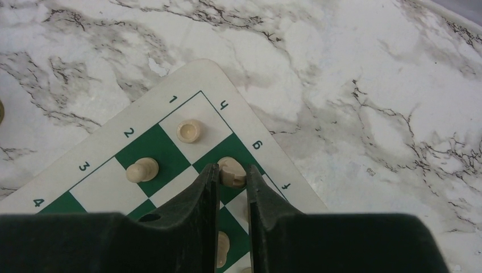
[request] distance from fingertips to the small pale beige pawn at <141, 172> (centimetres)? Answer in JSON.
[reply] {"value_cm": 5.5}
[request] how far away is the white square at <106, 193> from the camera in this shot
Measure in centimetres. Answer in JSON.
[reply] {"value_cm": 16.6}
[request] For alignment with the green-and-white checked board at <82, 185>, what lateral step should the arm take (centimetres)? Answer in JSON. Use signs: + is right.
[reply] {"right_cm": -10.3}
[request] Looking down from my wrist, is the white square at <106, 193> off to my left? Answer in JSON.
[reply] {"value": true}
